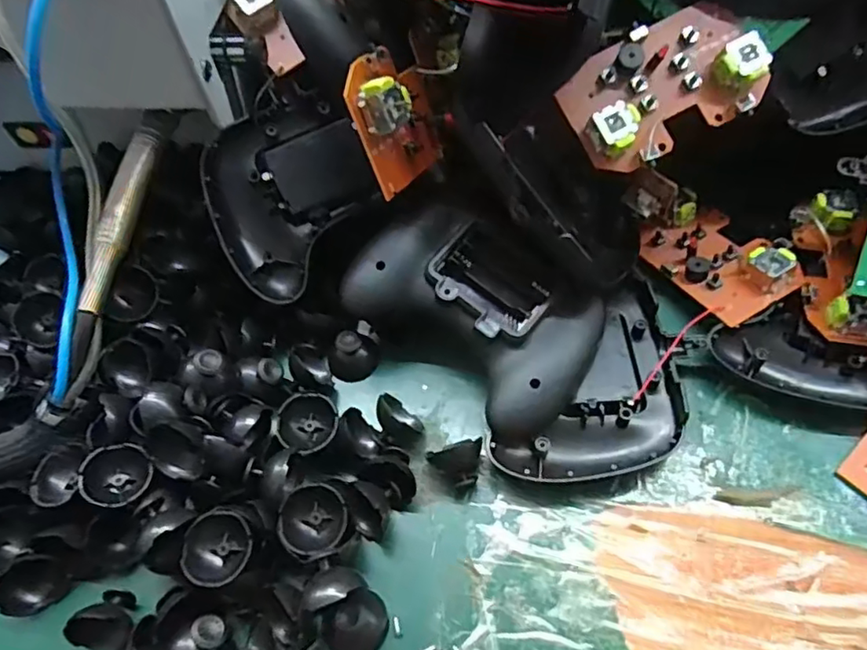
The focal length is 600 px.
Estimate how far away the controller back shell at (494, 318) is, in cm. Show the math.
Edges: (382, 230), (575, 395)
True size ≈ 12.5 cm
Apparent size = √((575 − 382)² + (395 − 230)²) = 254 px
Distance from the camera = focal length × true size ÷ apparent size = 600 × 12.5 ÷ 254 = 29.5 cm
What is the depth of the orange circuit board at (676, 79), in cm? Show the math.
Edges: (573, 130), (757, 32)
True size ≈ 9.4 cm
Apparent size = √((757 − 573)² + (130 − 32)²) = 208 px
Distance from the camera = focal length × true size ÷ apparent size = 600 × 9.4 ÷ 208 = 27.1 cm
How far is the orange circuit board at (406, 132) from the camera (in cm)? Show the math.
Edges: (367, 53), (419, 176)
True size ≈ 5.8 cm
Apparent size = √((419 − 367)² + (176 − 53)²) = 134 px
Distance from the camera = focal length × true size ÷ apparent size = 600 × 5.8 ÷ 134 = 26.0 cm
